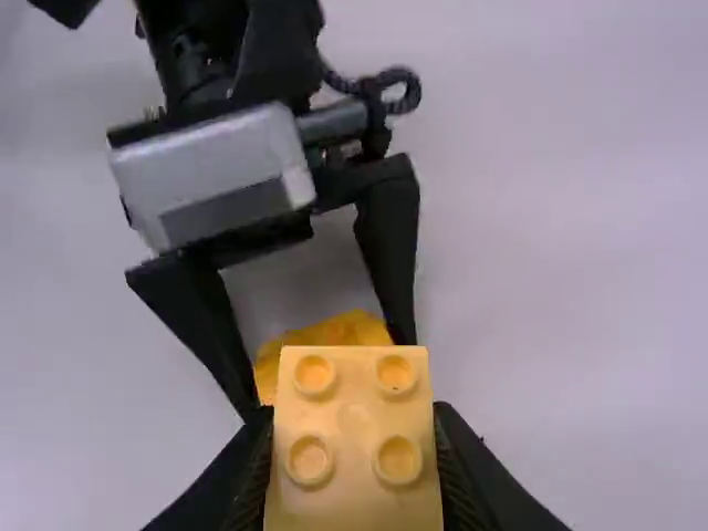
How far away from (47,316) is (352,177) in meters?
0.18

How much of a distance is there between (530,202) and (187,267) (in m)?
0.18

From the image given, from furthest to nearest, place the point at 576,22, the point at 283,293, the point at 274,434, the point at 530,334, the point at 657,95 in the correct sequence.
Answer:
1. the point at 576,22
2. the point at 657,95
3. the point at 283,293
4. the point at 530,334
5. the point at 274,434

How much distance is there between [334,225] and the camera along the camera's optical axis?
24.2cm

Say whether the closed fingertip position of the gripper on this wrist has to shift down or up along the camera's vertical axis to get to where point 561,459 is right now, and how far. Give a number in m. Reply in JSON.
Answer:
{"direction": "down", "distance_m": 0.042}

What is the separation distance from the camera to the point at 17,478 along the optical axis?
0.18 metres

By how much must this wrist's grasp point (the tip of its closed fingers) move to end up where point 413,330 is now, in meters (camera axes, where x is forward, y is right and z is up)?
(0.081, 0.023, 0.011)

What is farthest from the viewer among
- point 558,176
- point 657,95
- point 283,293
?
point 657,95

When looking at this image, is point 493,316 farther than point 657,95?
No

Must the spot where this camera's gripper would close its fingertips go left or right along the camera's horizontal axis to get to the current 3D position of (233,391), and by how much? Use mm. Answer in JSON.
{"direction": "left", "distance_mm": 47}

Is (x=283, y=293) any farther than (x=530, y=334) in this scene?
Yes

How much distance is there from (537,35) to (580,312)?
0.23 m

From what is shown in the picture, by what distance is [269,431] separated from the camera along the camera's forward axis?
79 millimetres

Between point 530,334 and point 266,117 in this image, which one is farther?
point 530,334

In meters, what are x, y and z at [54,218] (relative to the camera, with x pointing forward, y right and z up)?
(0.259, -0.181, 0.031)

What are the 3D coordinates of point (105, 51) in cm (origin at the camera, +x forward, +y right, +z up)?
(34.8, -20.2, 17.8)

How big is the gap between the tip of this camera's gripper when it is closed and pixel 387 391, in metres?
0.01

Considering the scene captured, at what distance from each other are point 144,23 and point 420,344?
0.583ft

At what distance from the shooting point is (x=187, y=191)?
0.10 metres

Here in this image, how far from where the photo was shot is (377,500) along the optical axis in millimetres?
82

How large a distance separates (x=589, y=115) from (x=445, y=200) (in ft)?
0.39

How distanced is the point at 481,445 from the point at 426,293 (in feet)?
0.48

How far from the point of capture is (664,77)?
0.946ft

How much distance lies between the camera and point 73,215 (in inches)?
10.19

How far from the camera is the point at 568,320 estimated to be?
8.04 inches

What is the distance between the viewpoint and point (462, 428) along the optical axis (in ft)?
0.26

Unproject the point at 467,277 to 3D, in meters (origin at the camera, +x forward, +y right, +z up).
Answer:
(0.219, 0.057, -0.003)
